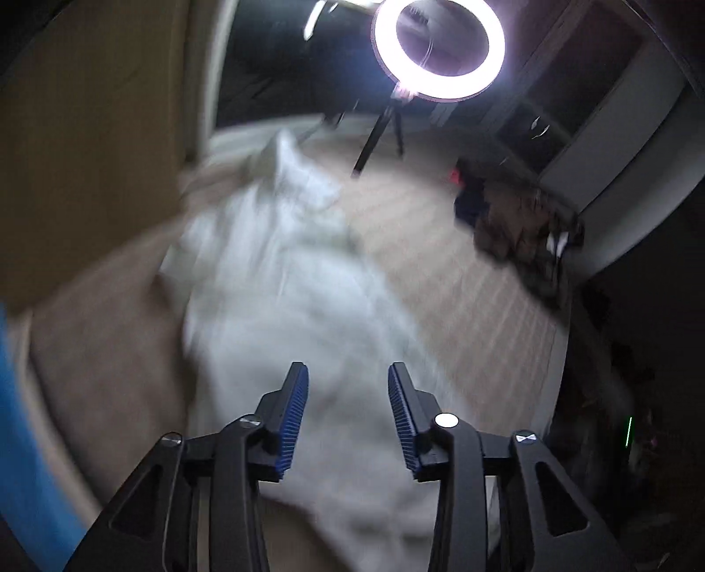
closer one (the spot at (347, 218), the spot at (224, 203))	the spot at (224, 203)
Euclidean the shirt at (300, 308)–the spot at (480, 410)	27 centimeters
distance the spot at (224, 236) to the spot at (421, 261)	28 centimeters
